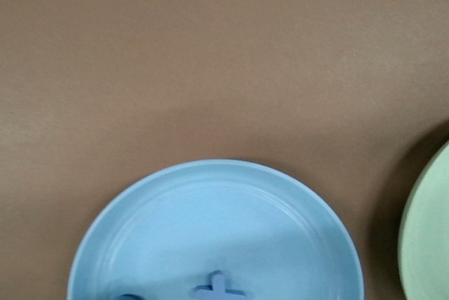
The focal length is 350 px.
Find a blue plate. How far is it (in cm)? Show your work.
Pixel: (235, 217)
Edge pixels: (69, 282), (362, 282)
Span in the image = 362 - 69 = 293 px
Actual span ≈ 19.3 cm
Depth = focal length · actual span / span in the image = 350 · 19.3 / 293 = 23.1 cm
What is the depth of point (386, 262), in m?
0.259
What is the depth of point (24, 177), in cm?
23.9
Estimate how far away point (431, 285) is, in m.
0.256
